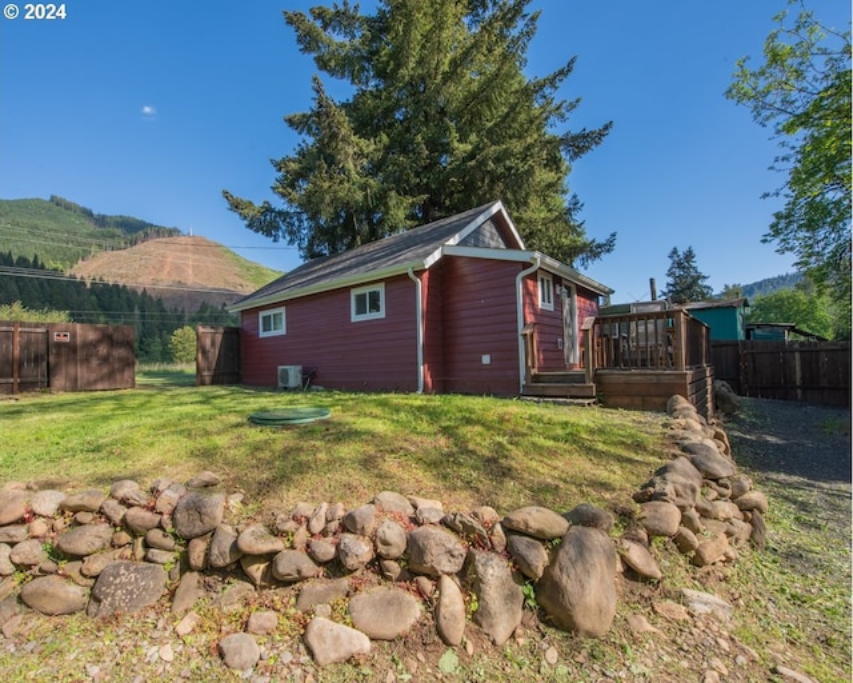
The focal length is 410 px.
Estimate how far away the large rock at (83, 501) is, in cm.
272.9
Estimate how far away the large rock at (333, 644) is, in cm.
200.0
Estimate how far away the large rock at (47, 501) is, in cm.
274.0
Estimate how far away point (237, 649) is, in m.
1.95
